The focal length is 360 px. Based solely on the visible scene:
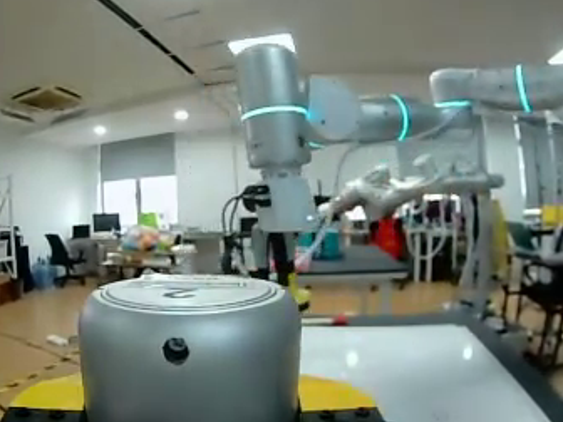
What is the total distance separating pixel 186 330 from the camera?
63mm

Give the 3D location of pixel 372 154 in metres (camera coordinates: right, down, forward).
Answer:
(1.294, -0.773, 4.817)

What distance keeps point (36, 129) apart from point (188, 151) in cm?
237.9

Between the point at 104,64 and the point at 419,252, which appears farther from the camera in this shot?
the point at 419,252

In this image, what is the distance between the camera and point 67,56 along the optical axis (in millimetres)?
2635

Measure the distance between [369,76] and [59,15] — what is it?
3371 millimetres

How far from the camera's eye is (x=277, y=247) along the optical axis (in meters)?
0.558

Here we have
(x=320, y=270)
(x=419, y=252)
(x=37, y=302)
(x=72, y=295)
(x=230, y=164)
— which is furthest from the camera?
(x=230, y=164)

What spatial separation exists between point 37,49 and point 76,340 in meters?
2.615

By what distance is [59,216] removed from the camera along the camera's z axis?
4.814 m

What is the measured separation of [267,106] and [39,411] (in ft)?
1.539

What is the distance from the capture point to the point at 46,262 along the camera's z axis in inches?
173.35

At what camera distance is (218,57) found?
335.4 centimetres

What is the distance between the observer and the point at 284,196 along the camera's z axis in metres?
0.495

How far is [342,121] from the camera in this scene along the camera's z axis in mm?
567

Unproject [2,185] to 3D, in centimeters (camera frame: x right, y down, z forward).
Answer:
(-388.7, -42.1, 387.7)

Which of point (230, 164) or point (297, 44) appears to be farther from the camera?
point (230, 164)
